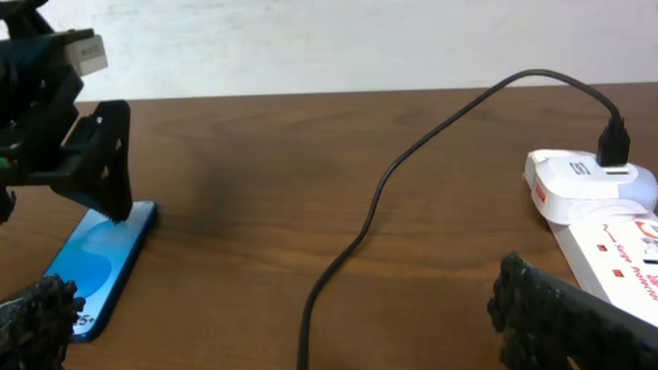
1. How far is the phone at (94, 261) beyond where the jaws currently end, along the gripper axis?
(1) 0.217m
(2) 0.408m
1
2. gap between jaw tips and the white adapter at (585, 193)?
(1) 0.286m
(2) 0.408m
1
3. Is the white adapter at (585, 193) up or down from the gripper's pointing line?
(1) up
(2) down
2
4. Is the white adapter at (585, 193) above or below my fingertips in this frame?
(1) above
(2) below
1
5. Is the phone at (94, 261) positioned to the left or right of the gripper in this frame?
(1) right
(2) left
2
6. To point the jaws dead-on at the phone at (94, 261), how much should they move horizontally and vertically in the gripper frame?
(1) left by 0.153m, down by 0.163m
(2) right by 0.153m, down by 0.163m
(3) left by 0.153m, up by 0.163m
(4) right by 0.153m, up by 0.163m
1
